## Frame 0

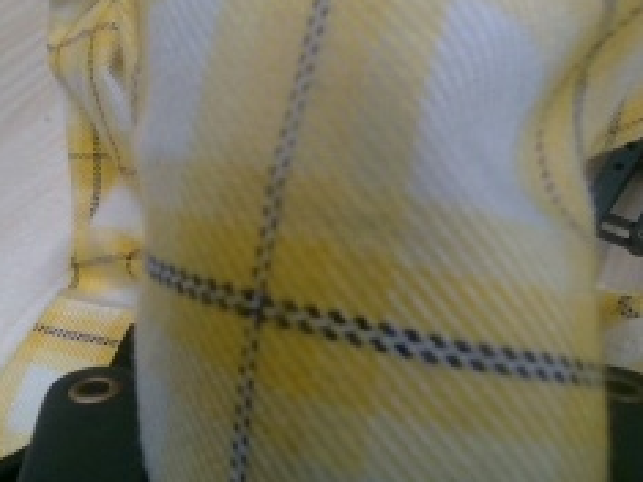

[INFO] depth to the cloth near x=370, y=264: 54mm
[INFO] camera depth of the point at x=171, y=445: 64mm
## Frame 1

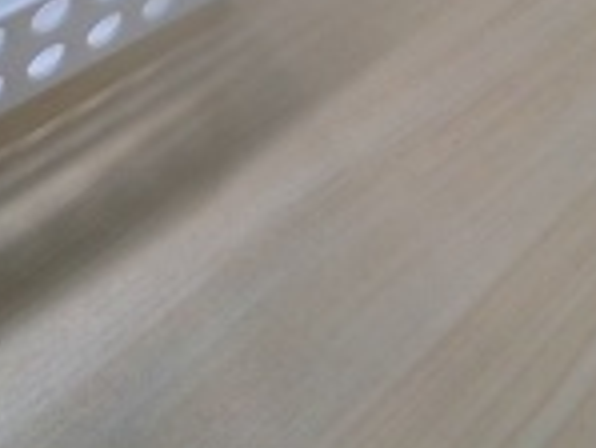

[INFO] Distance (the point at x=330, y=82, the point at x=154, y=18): 43mm
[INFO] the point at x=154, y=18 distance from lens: 180mm
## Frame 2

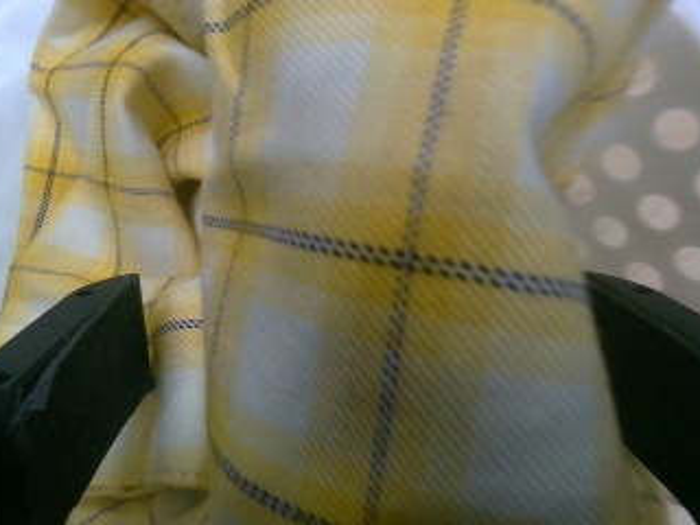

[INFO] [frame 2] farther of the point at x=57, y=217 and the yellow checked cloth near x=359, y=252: the point at x=57, y=217
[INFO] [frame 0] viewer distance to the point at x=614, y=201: 262mm
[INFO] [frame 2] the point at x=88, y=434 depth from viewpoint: 64mm
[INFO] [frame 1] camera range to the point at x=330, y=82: 199mm
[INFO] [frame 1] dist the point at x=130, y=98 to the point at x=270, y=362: 64mm
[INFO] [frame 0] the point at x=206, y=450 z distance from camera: 61mm
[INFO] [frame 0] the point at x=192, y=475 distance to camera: 62mm
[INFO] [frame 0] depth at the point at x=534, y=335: 57mm
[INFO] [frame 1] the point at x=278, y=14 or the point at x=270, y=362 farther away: the point at x=278, y=14
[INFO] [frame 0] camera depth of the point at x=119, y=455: 68mm
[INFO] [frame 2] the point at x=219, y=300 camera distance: 65mm
